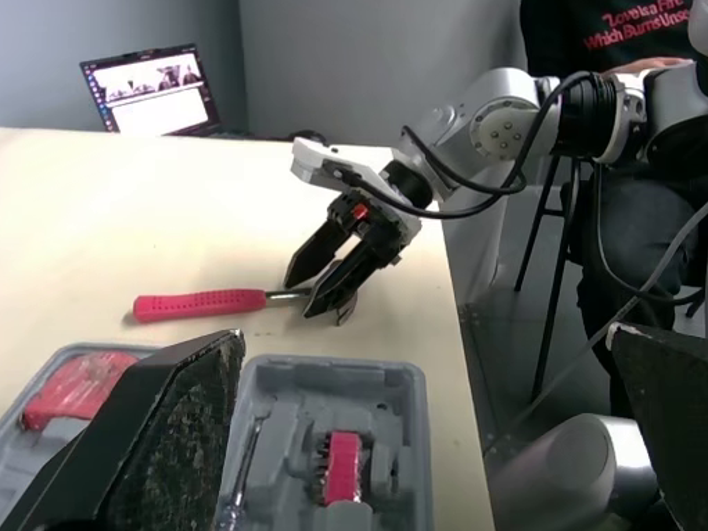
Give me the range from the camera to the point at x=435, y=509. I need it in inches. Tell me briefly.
10.8 in or so.
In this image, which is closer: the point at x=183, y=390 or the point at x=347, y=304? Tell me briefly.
That would be the point at x=183, y=390.
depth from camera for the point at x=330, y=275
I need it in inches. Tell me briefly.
Maybe 16.6 in.
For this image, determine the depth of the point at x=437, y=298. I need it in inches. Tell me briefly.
17.6 in, roughly.
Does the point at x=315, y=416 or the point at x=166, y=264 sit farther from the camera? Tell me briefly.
The point at x=166, y=264, it's more distant.
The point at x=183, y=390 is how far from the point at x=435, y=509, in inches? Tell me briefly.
Looks like 9.3 in.
